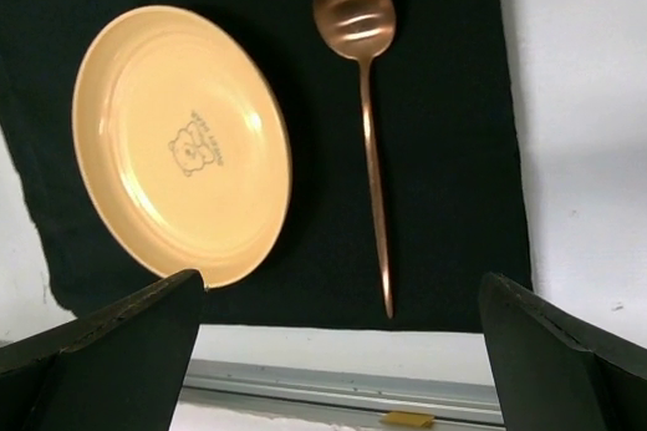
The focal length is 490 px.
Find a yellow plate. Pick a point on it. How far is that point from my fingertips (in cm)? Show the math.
Where the fingertips would meet: pixel (338, 282), depth: about 14.9 cm
Yellow plate: pixel (182, 145), depth: about 36.6 cm
Ahead = object depth - fingertip depth = 36.6 - 14.9 = 21.7 cm
Right of the fingertips: about -12.6 cm
Down from the fingertips: about -7.5 cm
Straight-line distance = sqrt(ahead^2 + right^2 + down^2) = sqrt(21.7^2 + (-12.6)^2 + (-7.5)^2) = 26.2 cm
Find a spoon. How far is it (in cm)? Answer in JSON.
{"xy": [353, 8], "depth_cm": 27.1}
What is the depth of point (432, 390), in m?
0.356
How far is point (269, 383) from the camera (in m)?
0.424
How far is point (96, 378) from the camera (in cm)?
9.2
